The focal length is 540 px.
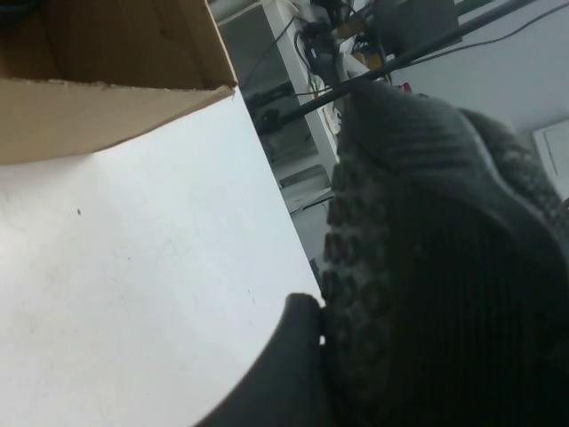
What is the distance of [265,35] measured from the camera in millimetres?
1282

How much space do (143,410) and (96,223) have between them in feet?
0.437

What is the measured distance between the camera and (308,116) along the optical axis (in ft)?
3.892

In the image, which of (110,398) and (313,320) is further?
(110,398)

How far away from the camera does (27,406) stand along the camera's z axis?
0.288m

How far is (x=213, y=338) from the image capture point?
1.560ft

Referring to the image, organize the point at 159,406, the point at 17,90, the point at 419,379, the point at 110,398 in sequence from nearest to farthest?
the point at 419,379 → the point at 17,90 → the point at 110,398 → the point at 159,406

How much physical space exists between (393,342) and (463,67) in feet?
7.097

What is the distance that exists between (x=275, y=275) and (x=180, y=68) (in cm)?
32.2

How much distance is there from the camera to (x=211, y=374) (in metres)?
0.454

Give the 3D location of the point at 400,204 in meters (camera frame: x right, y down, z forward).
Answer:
(0.017, -0.003, 0.079)

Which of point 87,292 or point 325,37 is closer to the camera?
point 87,292

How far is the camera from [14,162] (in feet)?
1.080

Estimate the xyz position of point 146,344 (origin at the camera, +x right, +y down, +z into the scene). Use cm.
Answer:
(-9.8, 8.6, 39.1)

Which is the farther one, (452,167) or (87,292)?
(87,292)

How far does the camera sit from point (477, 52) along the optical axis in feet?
6.599

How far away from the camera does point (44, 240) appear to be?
1.106ft

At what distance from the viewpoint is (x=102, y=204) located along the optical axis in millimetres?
398

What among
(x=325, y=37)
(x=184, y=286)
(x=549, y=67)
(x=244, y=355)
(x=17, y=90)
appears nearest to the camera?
(x=17, y=90)

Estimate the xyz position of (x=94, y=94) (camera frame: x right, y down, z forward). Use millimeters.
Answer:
(-80, -56, 232)

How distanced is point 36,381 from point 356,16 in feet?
5.312

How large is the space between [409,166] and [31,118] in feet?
0.672

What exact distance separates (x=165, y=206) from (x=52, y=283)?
0.157m
